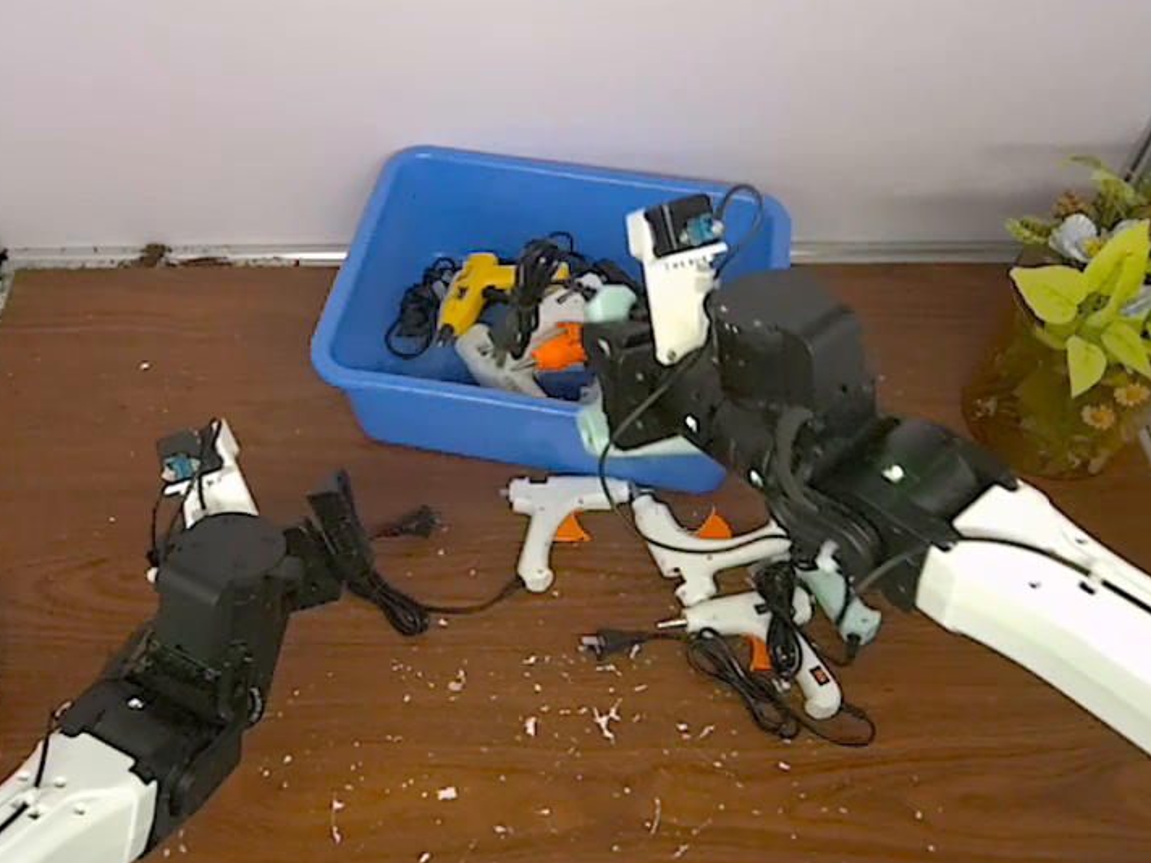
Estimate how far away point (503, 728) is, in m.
0.92
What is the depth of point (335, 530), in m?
0.77
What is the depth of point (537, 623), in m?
0.97
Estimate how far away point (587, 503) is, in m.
1.03
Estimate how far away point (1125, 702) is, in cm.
48.5
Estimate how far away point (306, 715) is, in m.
0.93
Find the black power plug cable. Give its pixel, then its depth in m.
(337, 532), 0.770 m
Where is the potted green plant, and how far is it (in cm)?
(1130, 288), 88.4 cm
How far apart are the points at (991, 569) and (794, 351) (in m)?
0.13
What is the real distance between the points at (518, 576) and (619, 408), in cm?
34.2
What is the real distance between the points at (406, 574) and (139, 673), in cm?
36.8
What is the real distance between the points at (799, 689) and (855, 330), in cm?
46.5
